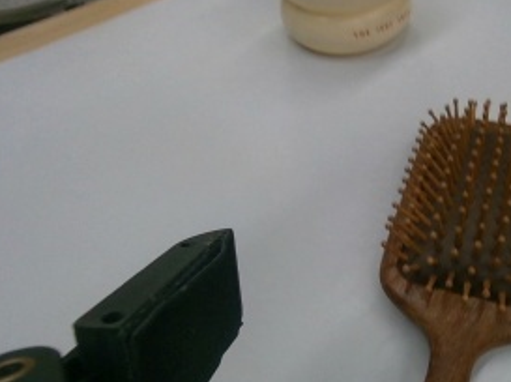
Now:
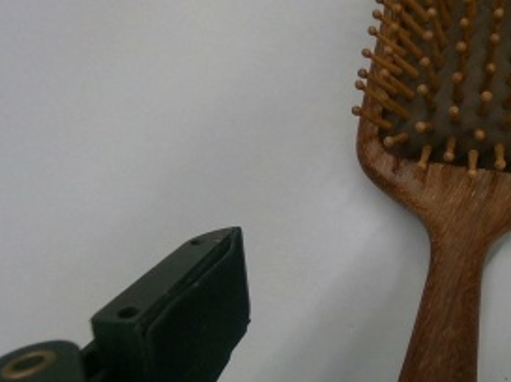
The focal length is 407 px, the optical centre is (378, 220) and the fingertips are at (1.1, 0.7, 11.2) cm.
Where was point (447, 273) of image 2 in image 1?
[442, 375]
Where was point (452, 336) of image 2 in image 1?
out of view
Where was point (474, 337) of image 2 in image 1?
out of view
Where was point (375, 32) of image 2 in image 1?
[401, 191]
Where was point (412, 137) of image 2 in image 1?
[423, 268]
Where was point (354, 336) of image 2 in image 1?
out of view
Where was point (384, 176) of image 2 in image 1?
[398, 295]
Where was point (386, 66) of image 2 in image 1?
[408, 216]
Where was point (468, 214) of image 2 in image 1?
[461, 330]
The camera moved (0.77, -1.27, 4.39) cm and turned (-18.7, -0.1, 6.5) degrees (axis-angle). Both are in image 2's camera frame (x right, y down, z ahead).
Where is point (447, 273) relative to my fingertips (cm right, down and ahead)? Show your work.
Same point in image 1: (442, 375)
Lens distortion: small
With the camera's turn undone = (442, 375) rotated by (18.7, 0.1, -6.5) degrees = (448, 228)
Disparity in y = 228 - 273 = -45 px
Pixels from centre = 228 - 220 = 8 px
Depth = (focal length × move down - pixels from centre × move ahead) / disparity = (407 × (-1.27) - 8 × 4.39) / (-45) = (-516.89 - 35.12) / (-45) = -552.01 / (-45) = 12.3 cm
Right of the camera = (x - centre x) × depth / focal length = (447 - 378) × 12.3 / 407 = 2.1 cm
Down from the camera = (y - centre y) × depth / focal length = (273 - 220) × 12.3 / 407 = 1.6 cm
Offset = (right, down, depth) - fingertips = (2.1, 1.6, 12.3) - (1.1, 0.7, 11.2) = (1.0, 0.9, 1.1) cm
Between the fingers? maybe
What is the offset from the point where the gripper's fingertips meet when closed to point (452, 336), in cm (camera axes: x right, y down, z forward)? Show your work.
Same point in image 1: out of view, so can't triangulate
Depth ≈ 11.9 cm
Right of the camera = (x - centre x) × depth / focal length = (452 - 378) × 11.9 / 407 = 2.2 cm
Down from the camera = (y - centre y) × depth / focal length = (336 - 220) × 11.9 / 407 = 3.4 cm
Offset = (right, down, depth) - fingertips = (2.2, 3.4, 11.9) - (1.1, 0.7, 11.2) = (1.1, 2.7, 0.7) cm
Between the fingers? no
